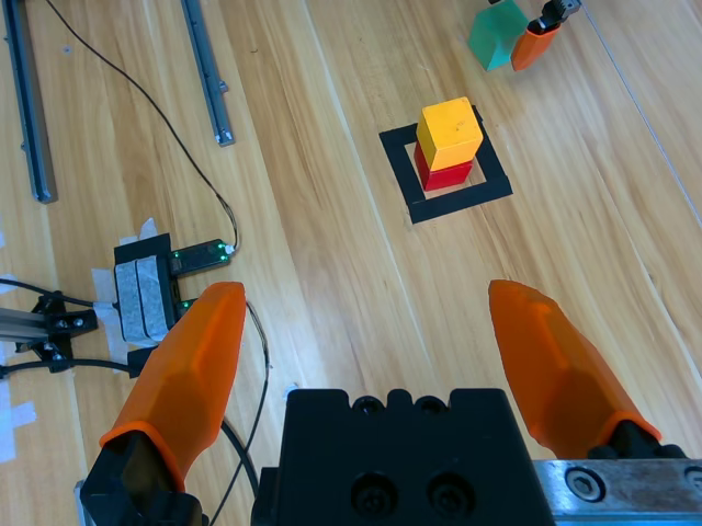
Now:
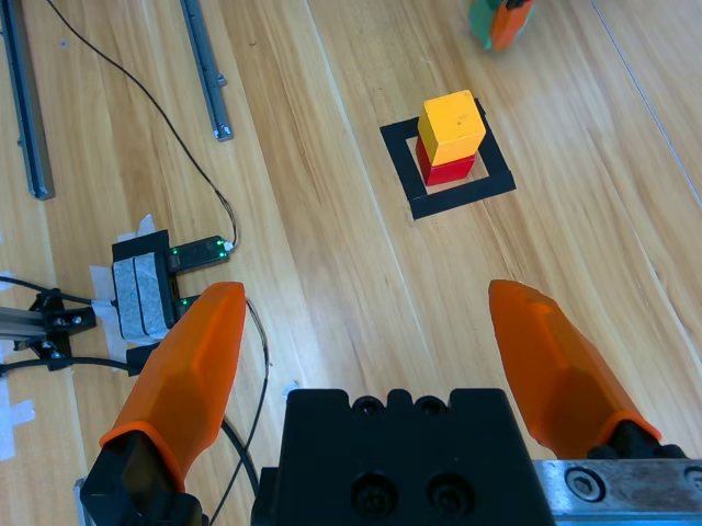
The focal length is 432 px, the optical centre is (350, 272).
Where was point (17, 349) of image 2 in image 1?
[18, 350]
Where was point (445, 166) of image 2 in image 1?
[444, 171]
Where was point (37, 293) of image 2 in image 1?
[39, 295]
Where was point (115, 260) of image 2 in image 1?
[117, 263]
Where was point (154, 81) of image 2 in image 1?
[156, 87]
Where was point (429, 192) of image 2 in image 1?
[427, 197]
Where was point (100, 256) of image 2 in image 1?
[102, 259]
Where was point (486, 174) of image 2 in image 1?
[483, 180]
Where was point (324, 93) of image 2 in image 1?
[324, 100]
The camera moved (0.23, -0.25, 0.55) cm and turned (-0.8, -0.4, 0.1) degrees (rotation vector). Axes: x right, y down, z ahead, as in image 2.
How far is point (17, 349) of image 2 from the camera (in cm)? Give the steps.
Same point in image 1: (18, 350)
Lens distortion: small
With the camera's turn undone = (18, 350) rotated by (0.8, 0.4, -0.1) degrees = (24, 344)
Parallax in x = 24 - 17 = 7 px, too small to triangulate
Depth ≈ 39.0 cm
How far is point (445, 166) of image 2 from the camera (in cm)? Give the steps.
Same point in image 1: (444, 171)
Lens distortion: small
With the camera's turn undone = (444, 171) rotated by (0.8, 0.4, -0.1) degrees = (447, 164)
Parallax in x = 447 - 445 = 2 px, too small to triangulate
Depth ≈ 37.7 cm
